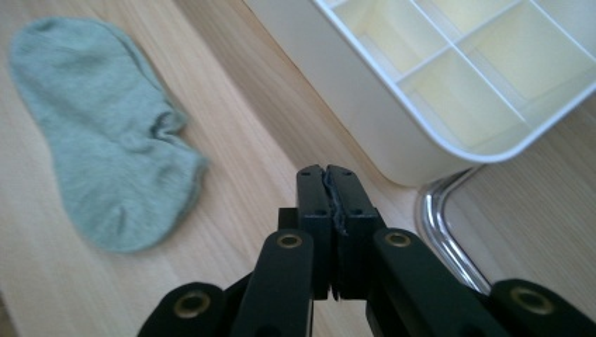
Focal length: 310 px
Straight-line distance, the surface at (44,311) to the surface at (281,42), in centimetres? 21.2cm
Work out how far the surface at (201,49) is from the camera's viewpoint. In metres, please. 0.215m
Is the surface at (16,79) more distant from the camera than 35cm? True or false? False
